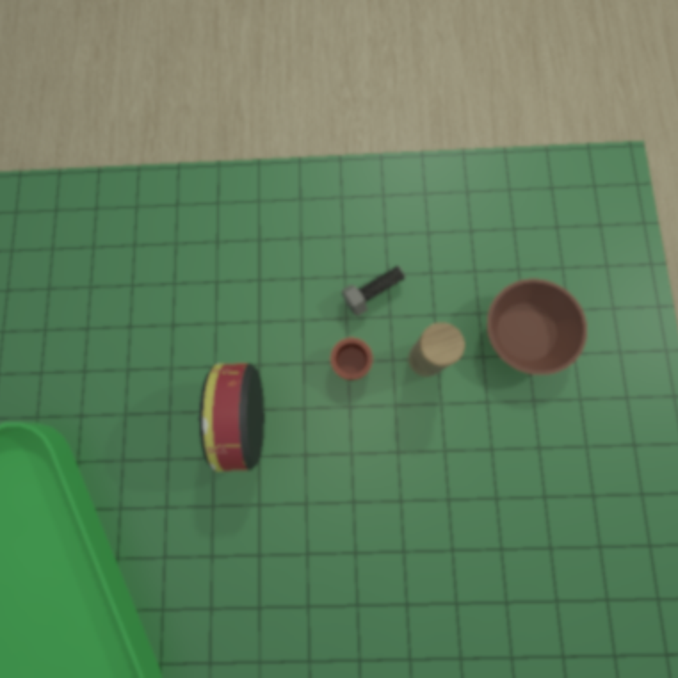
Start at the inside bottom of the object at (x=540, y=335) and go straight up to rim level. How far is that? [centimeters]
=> 2.3
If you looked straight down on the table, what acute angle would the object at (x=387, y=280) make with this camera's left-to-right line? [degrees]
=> 32
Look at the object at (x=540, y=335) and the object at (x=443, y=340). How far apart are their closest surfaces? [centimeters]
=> 3.4
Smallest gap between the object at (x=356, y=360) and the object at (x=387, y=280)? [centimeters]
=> 2.2
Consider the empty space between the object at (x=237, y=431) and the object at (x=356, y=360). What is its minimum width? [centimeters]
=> 6.1
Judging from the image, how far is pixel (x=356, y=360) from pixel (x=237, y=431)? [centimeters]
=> 13.4
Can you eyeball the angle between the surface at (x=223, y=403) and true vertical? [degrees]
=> 79
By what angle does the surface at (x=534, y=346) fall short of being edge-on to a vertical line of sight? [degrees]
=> 90
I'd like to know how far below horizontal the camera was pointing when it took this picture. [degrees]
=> 79
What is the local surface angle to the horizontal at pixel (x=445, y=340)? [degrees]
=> 0
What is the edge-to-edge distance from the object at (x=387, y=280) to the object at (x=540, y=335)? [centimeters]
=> 7.8
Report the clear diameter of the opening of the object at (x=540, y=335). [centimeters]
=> 7.7
